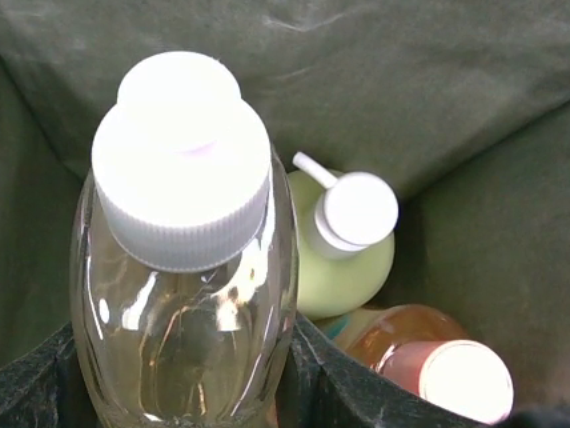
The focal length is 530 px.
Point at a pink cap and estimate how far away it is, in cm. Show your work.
Pixel: (458, 374)
Endpoints: (397, 349), (513, 397)
Size in the image = √((513 - 397)² + (397 - 349)²) = 126 px
Actual size ≈ 4.0 cm
Depth = focal length · actual size / size in the image = 530 · 4.0 / 126 = 16.8 cm
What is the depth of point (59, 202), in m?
0.254
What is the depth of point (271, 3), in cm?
12.9
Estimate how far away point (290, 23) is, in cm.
13.6
